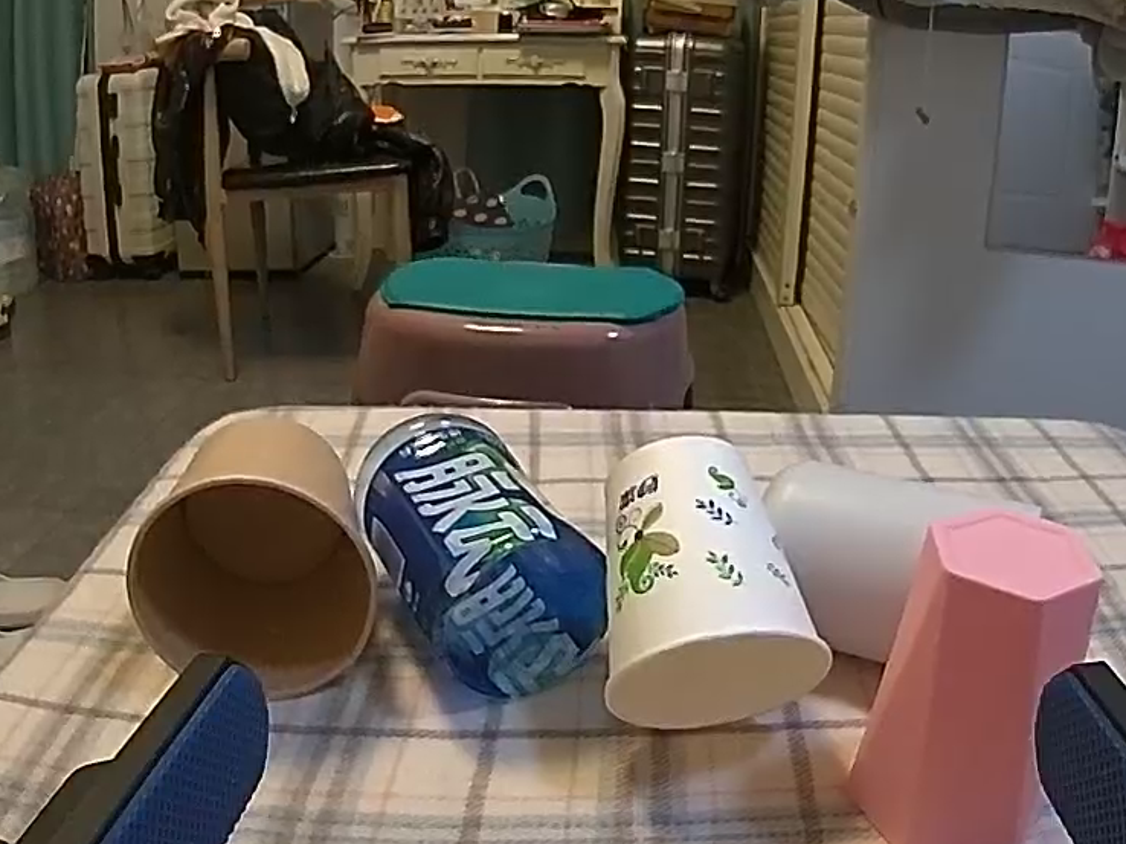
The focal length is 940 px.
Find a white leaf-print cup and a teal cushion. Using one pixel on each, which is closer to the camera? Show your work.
White leaf-print cup: pixel (705, 595), depth ≈ 27.1 cm
Teal cushion: pixel (531, 292), depth ≈ 93.0 cm
Depths: 27.1 < 93.0
Closer to the camera: white leaf-print cup
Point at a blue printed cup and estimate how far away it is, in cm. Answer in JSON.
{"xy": [484, 579], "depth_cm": 29.0}
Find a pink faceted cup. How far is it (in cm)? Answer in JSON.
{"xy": [972, 681], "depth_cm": 23.4}
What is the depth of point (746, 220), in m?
2.578
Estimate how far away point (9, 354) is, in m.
1.973
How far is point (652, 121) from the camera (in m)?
2.369
